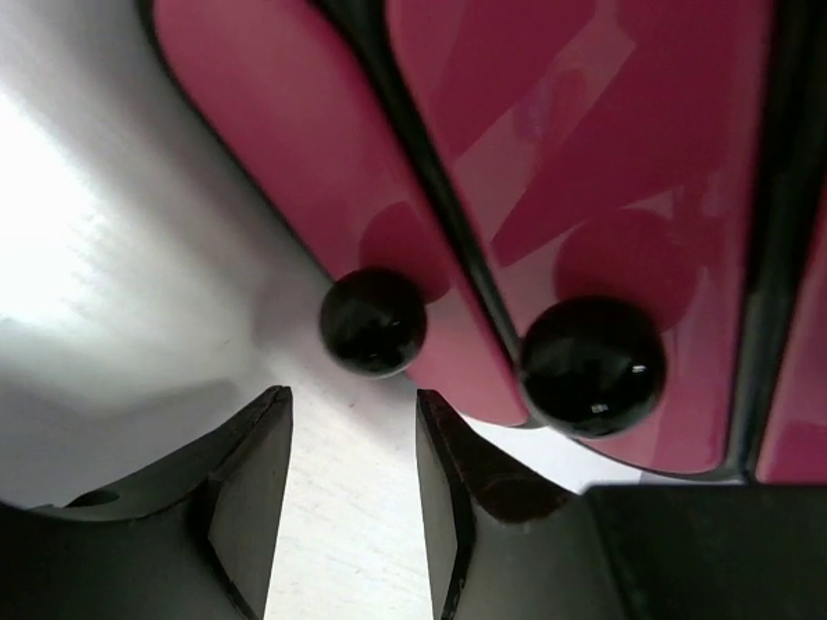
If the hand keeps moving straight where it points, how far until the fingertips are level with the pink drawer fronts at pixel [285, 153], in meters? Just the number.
0.029

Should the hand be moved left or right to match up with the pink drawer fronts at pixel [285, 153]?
left

